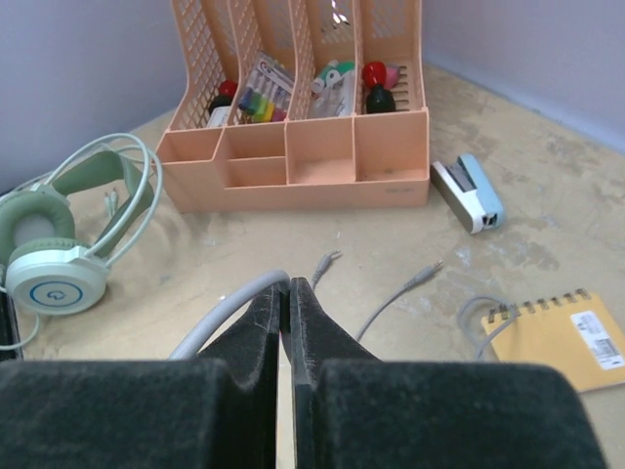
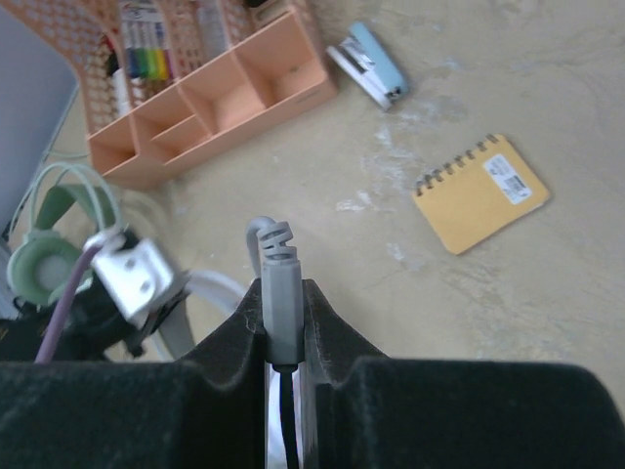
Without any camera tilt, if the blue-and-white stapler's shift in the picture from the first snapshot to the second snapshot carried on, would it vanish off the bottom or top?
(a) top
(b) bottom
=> a
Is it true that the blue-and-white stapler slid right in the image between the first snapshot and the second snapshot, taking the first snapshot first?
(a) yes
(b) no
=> b
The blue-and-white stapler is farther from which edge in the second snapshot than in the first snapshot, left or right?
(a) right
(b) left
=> a
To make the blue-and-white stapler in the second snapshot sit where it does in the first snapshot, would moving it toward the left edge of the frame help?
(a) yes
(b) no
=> b
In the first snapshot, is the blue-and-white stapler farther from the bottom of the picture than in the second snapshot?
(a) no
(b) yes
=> a
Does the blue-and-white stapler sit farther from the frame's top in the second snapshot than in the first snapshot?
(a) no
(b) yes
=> a
